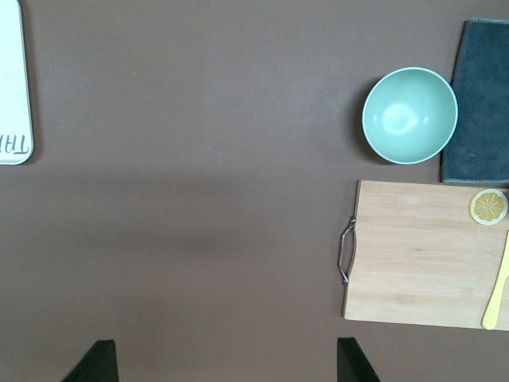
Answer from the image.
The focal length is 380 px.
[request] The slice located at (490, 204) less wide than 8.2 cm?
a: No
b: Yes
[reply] b
